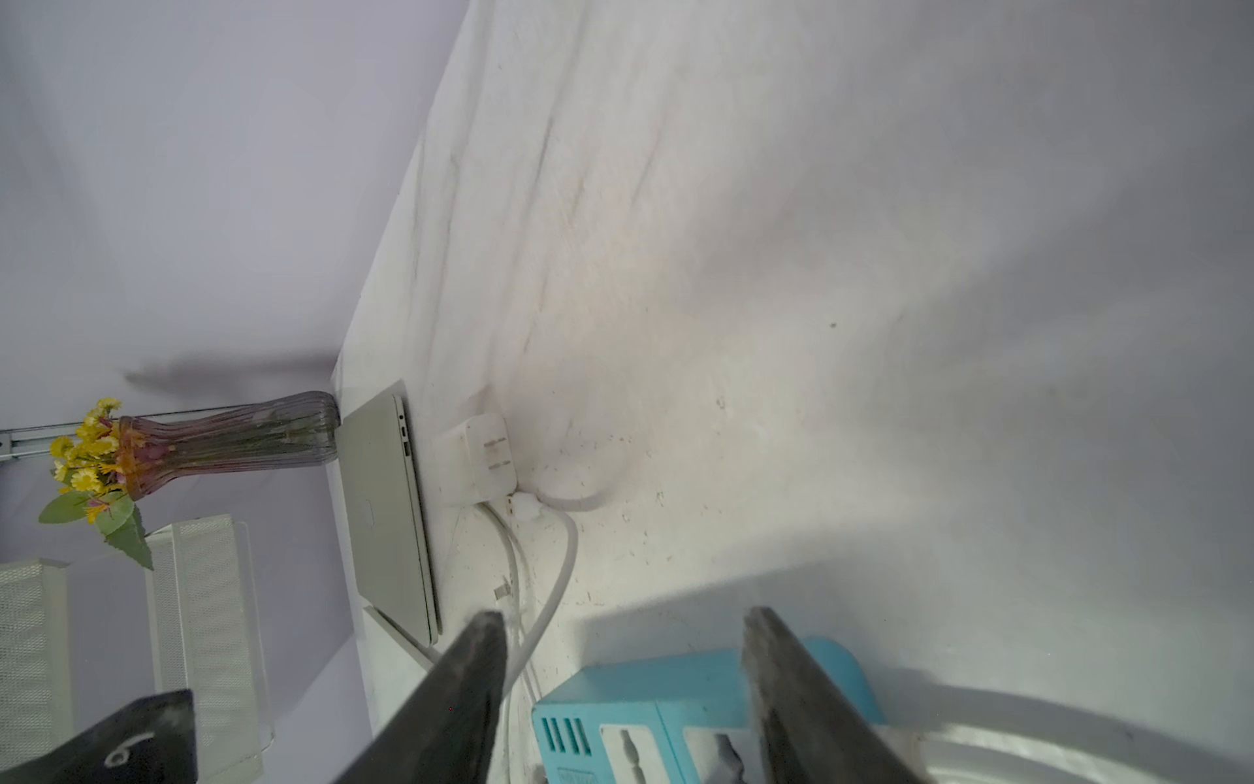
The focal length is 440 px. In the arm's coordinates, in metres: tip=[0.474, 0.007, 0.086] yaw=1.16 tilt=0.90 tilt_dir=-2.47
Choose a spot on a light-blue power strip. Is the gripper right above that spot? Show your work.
Light-blue power strip: at (633, 722)
Going straight down, the gripper lands at: (781, 540)
Offset right in the picture ~ -0.039 m
Offset up in the picture ~ -0.068 m
Picture right, in the arm's axes = (cos(yaw), sin(yaw)) = (cos(1.16), sin(1.16)) = (0.399, 0.917)
Picture up, in the arm's axes = (-sin(yaw), cos(yaw)) = (-0.917, 0.399)
Move = offset right * picture right + offset up * picture up = -0.039 * (0.399, 0.917) + (-0.068) * (-0.917, 0.399) = (0.047, -0.063) m
New position = tip + move = (0.474, 0.007) + (0.047, -0.063) = (0.521, -0.056) m
Length of the move = sqrt(0.047**2 + (-0.063)**2) = 0.079 m
Lined up (within 0.02 m)? 0.079 >= 0.02, so no
